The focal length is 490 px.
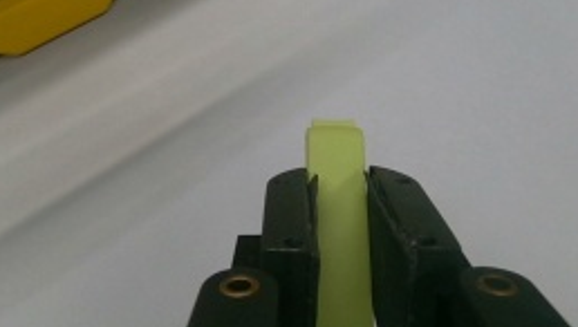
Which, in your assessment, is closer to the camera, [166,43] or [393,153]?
[393,153]

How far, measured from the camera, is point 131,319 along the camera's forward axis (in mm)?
176

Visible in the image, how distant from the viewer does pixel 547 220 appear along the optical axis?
0.19 meters

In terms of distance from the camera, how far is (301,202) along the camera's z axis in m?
0.09

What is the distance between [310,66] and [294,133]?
0.127ft

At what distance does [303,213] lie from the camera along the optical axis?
0.272 feet

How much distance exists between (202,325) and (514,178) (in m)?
0.18

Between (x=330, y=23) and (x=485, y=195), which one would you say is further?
(x=330, y=23)

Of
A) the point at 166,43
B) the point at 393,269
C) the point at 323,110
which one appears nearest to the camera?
the point at 393,269

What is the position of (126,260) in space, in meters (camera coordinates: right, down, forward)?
(-0.063, 0.038, 0.187)

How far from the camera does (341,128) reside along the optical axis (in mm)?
95

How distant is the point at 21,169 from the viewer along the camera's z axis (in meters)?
0.21

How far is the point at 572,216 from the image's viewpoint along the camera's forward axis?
194 mm

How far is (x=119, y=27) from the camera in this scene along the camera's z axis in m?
0.25

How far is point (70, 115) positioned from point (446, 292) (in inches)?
7.75

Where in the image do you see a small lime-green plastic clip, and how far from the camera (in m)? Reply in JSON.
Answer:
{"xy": [339, 272], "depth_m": 0.086}

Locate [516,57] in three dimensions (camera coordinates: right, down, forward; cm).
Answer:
(10.9, -5.1, 23.5)

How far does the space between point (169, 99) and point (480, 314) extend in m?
0.19
